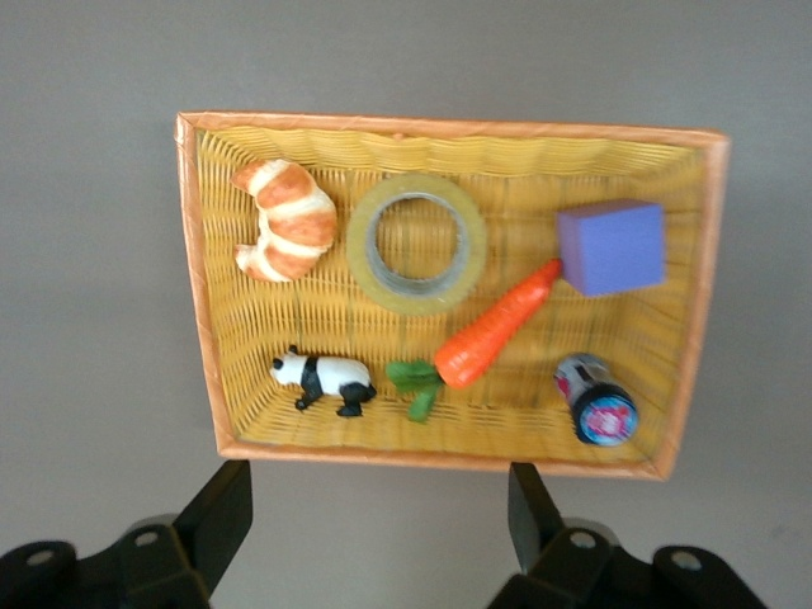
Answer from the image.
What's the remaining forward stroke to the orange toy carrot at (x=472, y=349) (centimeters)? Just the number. 25.2
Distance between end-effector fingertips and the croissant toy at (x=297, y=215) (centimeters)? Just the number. 26.4
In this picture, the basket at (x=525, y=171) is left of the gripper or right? right
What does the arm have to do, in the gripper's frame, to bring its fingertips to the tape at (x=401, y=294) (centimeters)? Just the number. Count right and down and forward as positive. 0.3, -5.4, 23.5
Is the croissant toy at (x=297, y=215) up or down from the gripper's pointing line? up
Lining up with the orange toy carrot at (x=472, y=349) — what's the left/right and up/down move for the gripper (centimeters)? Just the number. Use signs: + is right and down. 6.2, -0.7
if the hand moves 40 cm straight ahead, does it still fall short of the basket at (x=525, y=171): nope
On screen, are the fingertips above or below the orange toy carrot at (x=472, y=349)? below
